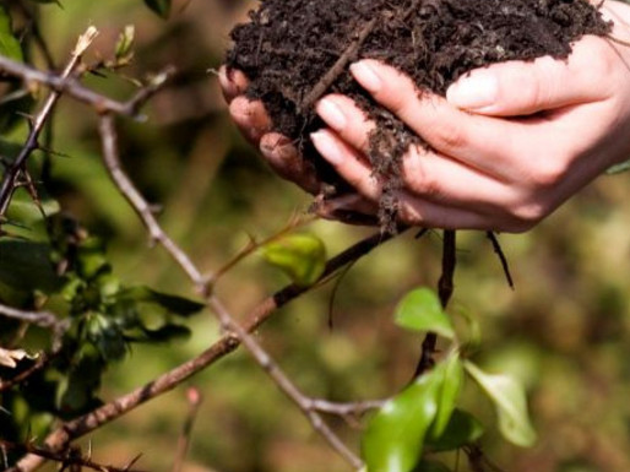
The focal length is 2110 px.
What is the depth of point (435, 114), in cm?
93.2
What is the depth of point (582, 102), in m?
0.97
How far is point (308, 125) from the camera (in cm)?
95.4
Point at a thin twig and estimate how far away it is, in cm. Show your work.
Position in the image: (208, 296)
Opposite edges: (98, 121), (356, 467)
Size in the image = √((356 − 98)² + (467 − 121)²) = 432 px
Actual size ≈ 16.5 cm
Depth = focal length × actual size ÷ size in the image = 2110 × 16.5 ÷ 432 = 80.6 cm
